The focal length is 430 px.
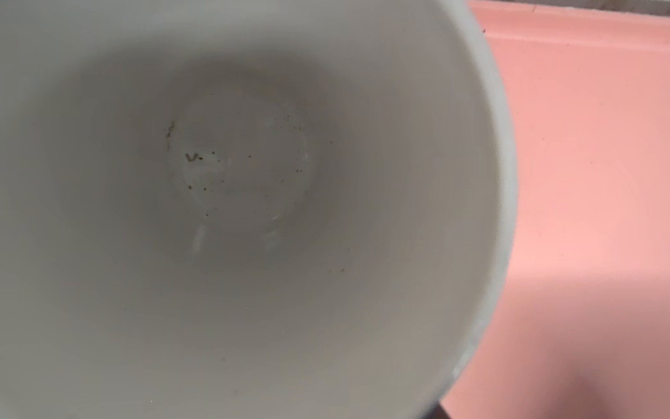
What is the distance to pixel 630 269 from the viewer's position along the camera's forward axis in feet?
0.65

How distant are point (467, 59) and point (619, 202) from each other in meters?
0.17

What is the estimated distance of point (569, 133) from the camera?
182 millimetres

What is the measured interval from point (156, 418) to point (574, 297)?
17.9cm

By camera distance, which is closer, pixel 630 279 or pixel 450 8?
pixel 450 8

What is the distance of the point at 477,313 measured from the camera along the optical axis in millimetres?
66

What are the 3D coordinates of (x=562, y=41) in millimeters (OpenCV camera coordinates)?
(88, -62, 174)

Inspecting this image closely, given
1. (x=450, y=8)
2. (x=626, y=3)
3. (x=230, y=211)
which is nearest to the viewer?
(x=450, y=8)

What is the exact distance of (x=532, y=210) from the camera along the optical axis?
0.18 meters

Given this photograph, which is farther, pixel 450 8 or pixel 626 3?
pixel 626 3

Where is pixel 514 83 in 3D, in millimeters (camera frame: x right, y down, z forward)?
(69, -47, 174)

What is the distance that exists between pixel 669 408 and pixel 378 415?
0.684 feet

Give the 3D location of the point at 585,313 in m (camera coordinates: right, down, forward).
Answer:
(0.104, 0.040, 0.197)

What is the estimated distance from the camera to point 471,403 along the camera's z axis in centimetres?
19.4

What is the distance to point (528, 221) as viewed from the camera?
0.18 metres

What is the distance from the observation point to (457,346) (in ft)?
0.22

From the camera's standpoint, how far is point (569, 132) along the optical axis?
182 millimetres

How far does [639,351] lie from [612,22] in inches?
5.13

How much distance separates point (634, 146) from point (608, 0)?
5.6 centimetres

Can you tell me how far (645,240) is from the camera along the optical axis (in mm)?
196

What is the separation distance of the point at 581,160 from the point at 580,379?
0.288 ft

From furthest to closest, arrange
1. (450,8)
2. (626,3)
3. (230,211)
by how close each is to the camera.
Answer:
(626,3)
(230,211)
(450,8)
